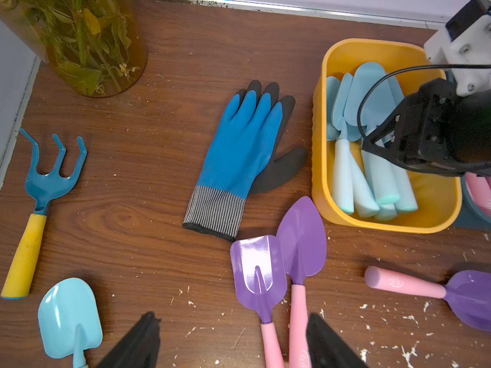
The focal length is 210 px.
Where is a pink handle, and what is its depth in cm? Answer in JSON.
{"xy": [380, 279], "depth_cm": 25.8}
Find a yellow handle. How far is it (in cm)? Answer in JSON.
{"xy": [18, 280], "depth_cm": 26.6}
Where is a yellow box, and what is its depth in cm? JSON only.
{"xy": [438, 190], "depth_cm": 26.5}
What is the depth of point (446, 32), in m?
0.20
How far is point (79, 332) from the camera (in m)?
0.27
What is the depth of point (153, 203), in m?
0.31
